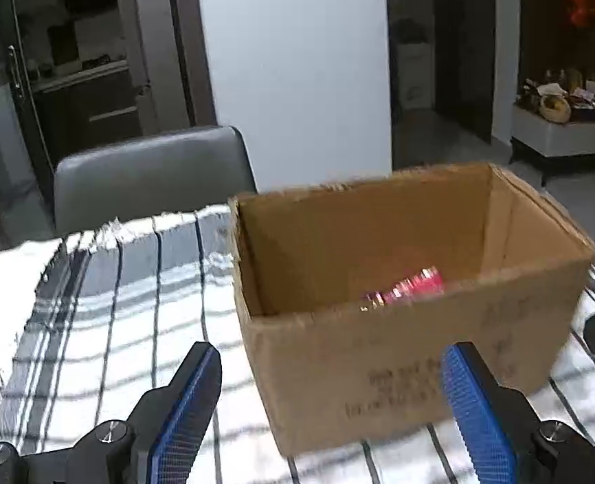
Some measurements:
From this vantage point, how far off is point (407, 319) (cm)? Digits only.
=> 22.2
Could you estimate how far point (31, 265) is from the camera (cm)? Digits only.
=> 59.3
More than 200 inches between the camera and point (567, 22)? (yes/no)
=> no
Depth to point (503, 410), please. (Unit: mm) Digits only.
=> 81
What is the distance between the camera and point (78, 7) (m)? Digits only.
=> 2.800
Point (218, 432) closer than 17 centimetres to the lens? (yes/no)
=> no
